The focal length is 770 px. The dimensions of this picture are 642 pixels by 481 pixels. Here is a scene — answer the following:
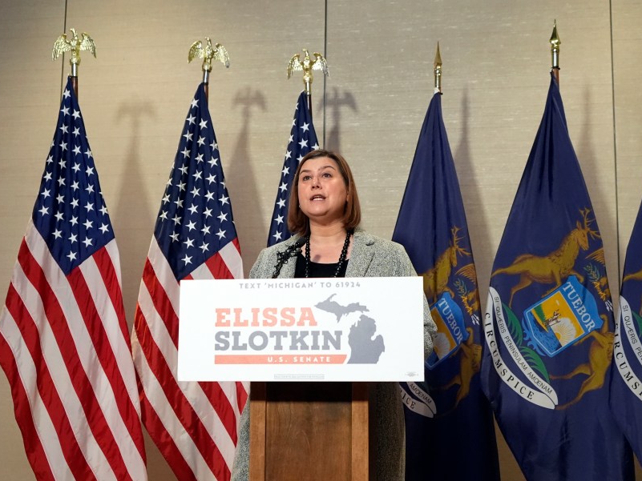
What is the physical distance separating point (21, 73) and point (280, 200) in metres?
1.76

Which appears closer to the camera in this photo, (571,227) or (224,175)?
(571,227)

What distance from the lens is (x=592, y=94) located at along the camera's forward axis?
3.75 m

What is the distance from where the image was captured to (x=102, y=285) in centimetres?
343

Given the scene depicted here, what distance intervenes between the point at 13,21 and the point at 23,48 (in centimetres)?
18

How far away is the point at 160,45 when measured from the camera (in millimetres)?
4144

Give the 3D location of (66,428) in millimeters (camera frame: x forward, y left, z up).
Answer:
(3243, 1074, -796)

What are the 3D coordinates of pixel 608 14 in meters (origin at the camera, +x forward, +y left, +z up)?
(3.80, -1.42, 1.12)

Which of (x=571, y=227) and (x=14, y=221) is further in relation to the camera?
(x=14, y=221)

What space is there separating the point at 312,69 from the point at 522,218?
1222 millimetres

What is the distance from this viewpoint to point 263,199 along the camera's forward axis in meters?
3.95

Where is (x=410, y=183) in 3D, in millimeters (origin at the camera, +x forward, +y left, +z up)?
(3451, -403, 255)

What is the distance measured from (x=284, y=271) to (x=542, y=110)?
200 centimetres

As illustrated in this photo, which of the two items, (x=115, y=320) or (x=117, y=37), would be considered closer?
(x=115, y=320)

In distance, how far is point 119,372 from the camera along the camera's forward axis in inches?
130

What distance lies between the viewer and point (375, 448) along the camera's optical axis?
7.01 feet

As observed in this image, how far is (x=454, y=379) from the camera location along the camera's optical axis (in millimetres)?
3247

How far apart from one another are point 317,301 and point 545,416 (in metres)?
1.67

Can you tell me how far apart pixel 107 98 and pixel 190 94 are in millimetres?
463

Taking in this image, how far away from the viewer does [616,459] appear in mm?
2970

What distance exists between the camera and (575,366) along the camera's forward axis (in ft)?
10.1
